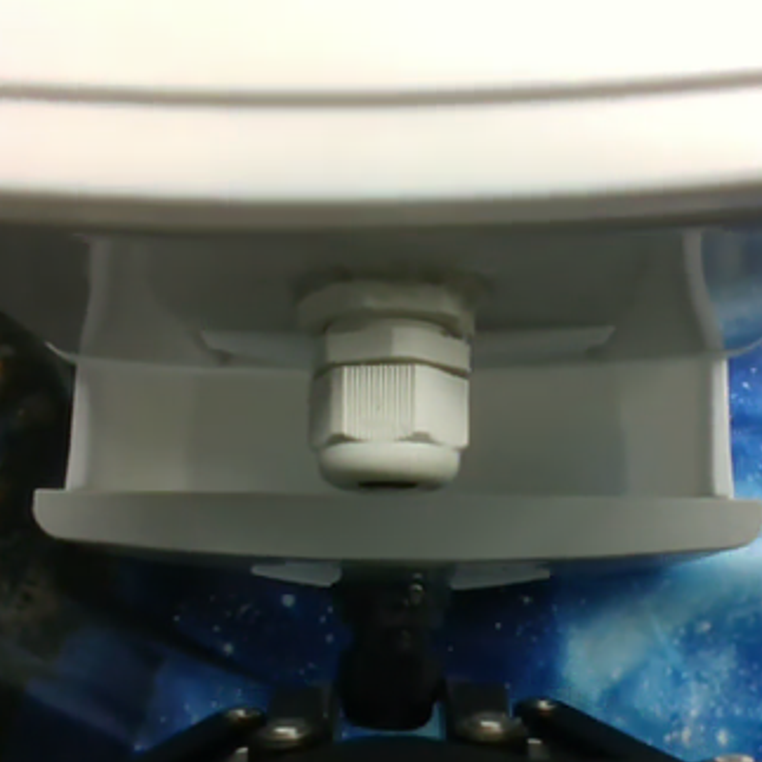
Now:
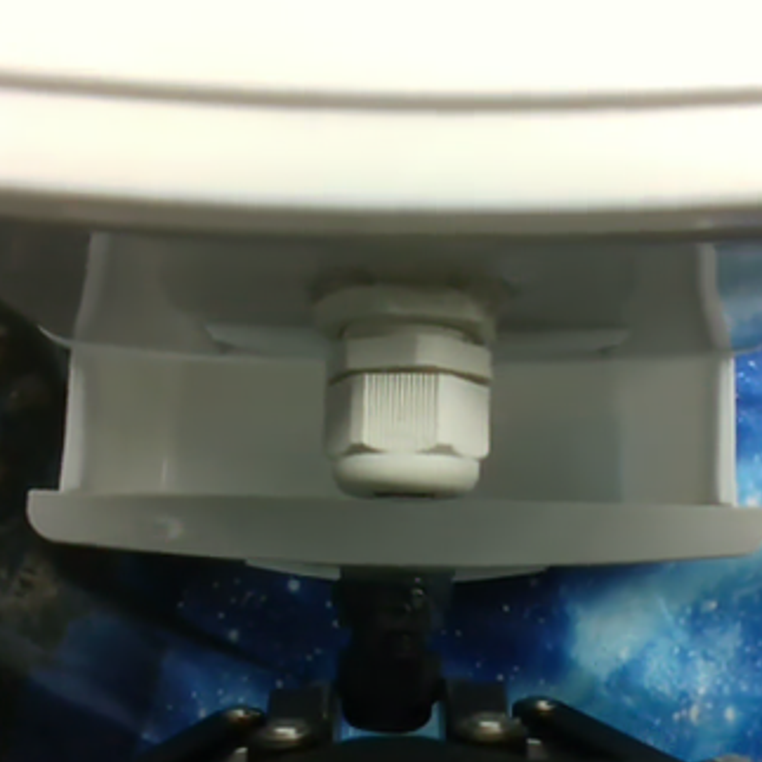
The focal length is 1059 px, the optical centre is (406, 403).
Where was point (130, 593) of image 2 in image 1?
[126, 607]
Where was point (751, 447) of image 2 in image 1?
[744, 466]
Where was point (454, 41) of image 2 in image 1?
[391, 47]
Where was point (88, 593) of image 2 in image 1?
[85, 607]
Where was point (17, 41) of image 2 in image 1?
out of view
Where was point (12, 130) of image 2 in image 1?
out of view
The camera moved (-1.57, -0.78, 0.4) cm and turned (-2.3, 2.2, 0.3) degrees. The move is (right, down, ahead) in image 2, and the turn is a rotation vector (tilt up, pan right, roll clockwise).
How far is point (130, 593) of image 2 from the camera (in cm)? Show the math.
Match in image 1: (126, 607)
Lens distortion: small
Corrected for the turn = (126, 607) rotated by (2.3, -2.2, -0.3) degrees = (85, 567)
Shift in x = 85 - 130 = -45 px
Pixels from centre = 85 - 406 = -321 px
Depth = (focal length × move right - pixels from centre × move ahead) / shift = (1059 × (-1.57) - (-321) × 0.4) / (-45) = (-1662.63 - (-128.4)) / (-45) = -1534.23 / (-45) = 34.1 cm
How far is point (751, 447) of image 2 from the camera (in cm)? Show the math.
Match in image 1: (744, 466)
Lens distortion: small
Corrected for the turn = (744, 466) rotated by (2.3, -2.2, -0.3) degrees = (699, 421)
Shift in x = 699 - 751 = -52 px
Pixels from centre = 699 - 406 = 293 px
Depth = (focal length × move right - pixels from centre × move ahead) / shift = (1059 × (-1.57) - 293 × 0.4) / (-52) = (-1662.63 - 117.2) / (-52) = -1779.83 / (-52) = 34.2 cm
